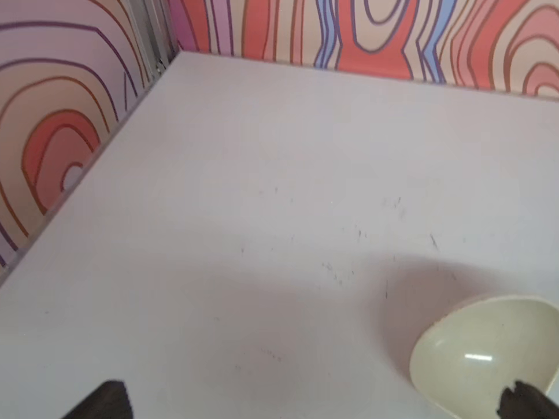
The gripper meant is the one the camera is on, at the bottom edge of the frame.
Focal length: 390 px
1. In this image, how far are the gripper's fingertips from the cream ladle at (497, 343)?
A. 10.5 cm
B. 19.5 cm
B. 19.5 cm
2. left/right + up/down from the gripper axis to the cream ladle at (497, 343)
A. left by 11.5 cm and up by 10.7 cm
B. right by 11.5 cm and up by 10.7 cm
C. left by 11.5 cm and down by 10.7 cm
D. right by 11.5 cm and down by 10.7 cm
D. right by 11.5 cm and down by 10.7 cm
